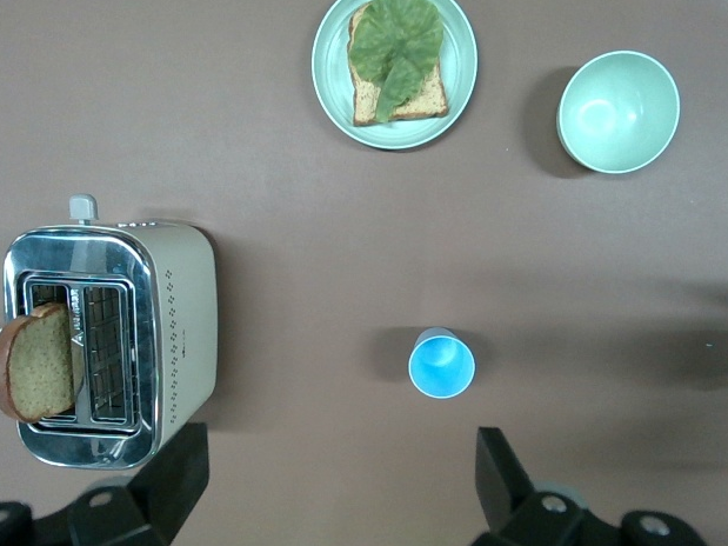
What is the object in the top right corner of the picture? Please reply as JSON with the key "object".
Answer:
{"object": "bowl"}
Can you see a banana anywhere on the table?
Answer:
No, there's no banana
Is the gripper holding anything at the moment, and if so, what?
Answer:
Nothing, it's empty
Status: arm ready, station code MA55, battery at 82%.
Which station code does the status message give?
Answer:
The station code is MA55.
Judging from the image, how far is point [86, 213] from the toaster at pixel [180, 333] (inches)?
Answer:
6.3 in
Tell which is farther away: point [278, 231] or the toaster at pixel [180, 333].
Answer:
point [278, 231]
